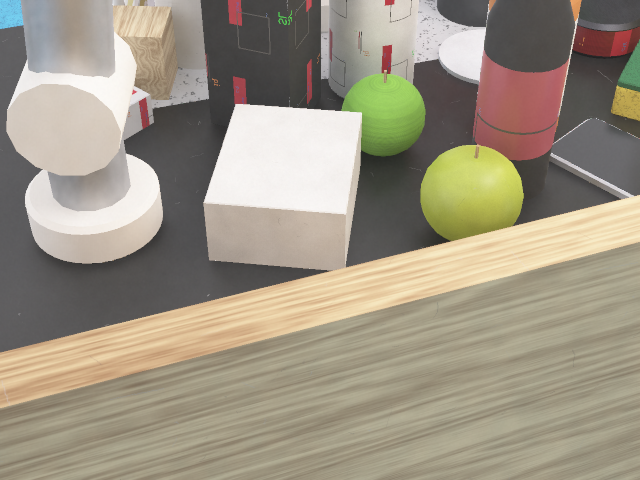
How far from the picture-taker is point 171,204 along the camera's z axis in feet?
2.503

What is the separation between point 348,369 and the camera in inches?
12.09

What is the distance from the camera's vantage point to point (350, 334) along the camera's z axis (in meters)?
0.297

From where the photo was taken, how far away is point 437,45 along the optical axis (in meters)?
0.935

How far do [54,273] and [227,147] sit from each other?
15.1 centimetres

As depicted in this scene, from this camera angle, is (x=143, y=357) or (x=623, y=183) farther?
(x=623, y=183)

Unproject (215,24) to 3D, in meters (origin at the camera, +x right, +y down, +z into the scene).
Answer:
(-0.080, -0.166, 0.774)

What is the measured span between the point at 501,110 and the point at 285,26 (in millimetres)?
173

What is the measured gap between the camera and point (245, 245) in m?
0.702

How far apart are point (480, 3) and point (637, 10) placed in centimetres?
14.2

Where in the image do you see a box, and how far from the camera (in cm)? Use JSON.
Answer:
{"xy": [284, 187], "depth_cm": 69.2}

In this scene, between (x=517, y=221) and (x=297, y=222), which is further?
(x=517, y=221)

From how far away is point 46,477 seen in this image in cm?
29.1

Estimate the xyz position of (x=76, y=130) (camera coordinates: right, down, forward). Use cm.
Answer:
(-15.5, -7.0, 64.2)

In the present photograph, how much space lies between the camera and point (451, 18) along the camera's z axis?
96.6 centimetres

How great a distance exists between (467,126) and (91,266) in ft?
1.088

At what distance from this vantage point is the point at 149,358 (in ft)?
0.918
